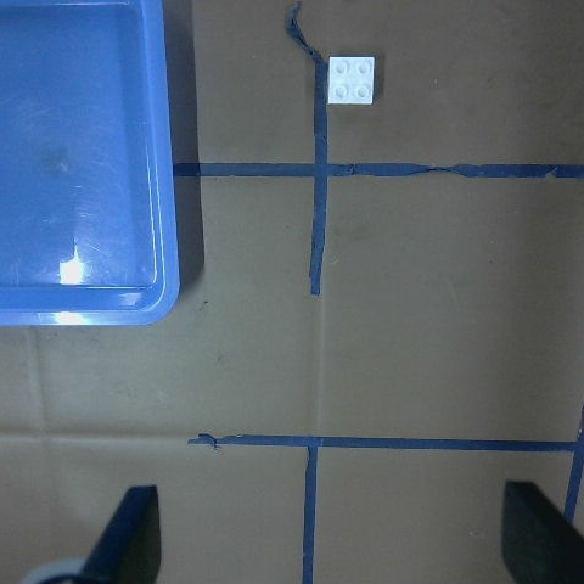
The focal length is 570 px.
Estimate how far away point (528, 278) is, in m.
0.461
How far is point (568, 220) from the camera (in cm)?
44.8
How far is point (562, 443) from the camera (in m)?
0.502
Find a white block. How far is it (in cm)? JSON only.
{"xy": [349, 72], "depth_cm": 40.4}
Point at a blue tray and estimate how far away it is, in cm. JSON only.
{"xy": [35, 213], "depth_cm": 46.1}
